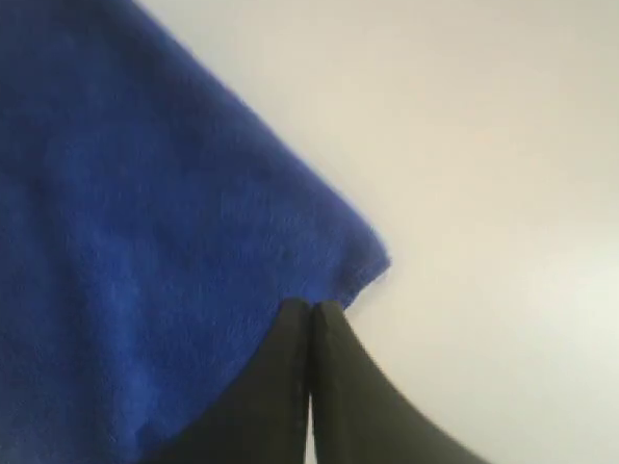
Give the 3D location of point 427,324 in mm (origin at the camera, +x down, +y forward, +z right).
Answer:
(40, 227, 51)

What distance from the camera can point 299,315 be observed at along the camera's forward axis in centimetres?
10.7

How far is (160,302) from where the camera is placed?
200 mm

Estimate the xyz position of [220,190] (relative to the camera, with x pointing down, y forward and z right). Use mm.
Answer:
(-17, 206, -36)

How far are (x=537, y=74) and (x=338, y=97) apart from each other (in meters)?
0.100

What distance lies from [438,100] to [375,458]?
0.203 metres

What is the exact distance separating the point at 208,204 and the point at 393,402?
5.61 inches

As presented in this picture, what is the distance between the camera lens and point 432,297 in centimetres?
22.9

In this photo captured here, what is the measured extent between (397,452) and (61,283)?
0.164m

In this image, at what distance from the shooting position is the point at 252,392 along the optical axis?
79 mm

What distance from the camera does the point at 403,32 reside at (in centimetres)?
23.9

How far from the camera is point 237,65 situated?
8.84 inches

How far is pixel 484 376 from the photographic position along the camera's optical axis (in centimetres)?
22.8

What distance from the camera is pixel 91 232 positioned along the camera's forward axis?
197 mm

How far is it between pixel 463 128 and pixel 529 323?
93mm

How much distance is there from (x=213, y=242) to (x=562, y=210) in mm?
162

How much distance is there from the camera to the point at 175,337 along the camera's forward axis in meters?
0.199

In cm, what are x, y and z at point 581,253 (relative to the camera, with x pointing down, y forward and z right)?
(1.0, 24.2, 12.6)
